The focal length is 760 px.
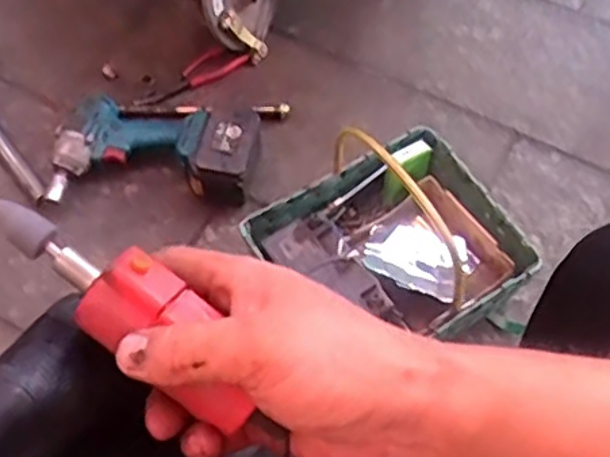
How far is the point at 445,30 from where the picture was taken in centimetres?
124.0

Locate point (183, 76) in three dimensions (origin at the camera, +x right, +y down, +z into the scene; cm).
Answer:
(-18.1, -22.7, 113.1)

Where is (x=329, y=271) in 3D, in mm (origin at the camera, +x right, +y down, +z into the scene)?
(27, 47, 833)

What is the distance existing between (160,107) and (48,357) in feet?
2.576

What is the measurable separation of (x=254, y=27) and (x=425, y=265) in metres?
0.482

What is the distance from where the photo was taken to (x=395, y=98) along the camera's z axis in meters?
1.148

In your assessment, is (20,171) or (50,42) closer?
(20,171)

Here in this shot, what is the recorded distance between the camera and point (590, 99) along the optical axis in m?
1.184

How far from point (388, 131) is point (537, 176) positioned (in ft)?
0.735

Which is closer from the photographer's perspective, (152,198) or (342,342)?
(342,342)

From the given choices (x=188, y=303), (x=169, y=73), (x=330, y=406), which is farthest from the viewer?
(x=169, y=73)

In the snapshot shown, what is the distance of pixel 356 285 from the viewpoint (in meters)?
0.825

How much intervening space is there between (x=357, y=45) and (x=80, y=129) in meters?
0.479

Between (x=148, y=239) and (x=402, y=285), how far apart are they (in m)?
0.349

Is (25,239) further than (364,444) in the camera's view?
Yes

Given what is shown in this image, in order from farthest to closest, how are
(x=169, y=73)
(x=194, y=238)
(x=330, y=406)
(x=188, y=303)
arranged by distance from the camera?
(x=169, y=73) > (x=194, y=238) > (x=188, y=303) > (x=330, y=406)

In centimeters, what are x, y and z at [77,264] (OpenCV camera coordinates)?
(-10.4, 1.6, 34.8)

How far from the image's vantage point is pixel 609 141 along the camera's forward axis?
3.723ft

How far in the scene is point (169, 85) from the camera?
1.122 metres

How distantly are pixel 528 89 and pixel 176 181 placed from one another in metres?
0.562

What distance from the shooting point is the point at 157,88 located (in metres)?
1.115

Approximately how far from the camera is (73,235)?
995 mm

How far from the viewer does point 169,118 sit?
1047mm
